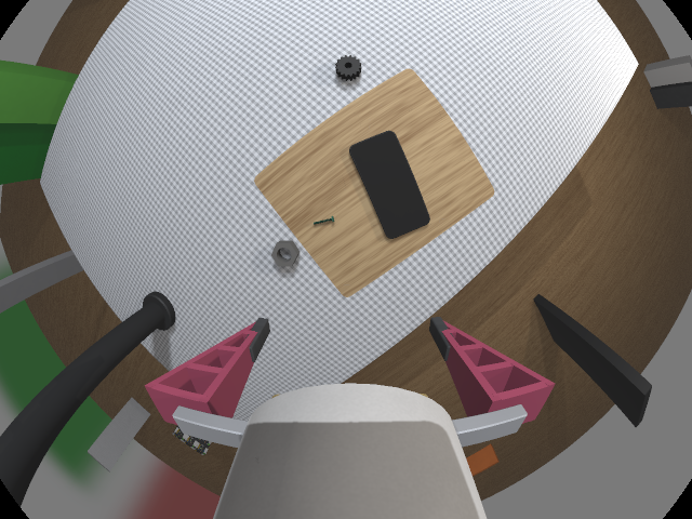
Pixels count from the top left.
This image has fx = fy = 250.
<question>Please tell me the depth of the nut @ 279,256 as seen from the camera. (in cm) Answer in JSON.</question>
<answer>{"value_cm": 40.7}</answer>
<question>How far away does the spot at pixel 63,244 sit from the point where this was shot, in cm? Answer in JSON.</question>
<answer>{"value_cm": 130.0}</answer>
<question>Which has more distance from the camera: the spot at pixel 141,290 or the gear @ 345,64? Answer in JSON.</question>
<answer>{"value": "spot at pixel 141,290"}</answer>
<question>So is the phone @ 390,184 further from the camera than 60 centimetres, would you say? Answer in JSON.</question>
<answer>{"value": false}</answer>
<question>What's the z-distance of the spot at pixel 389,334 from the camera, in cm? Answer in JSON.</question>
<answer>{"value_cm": 45.4}</answer>
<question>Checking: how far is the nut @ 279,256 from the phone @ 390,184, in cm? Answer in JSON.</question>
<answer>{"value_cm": 21.1}</answer>
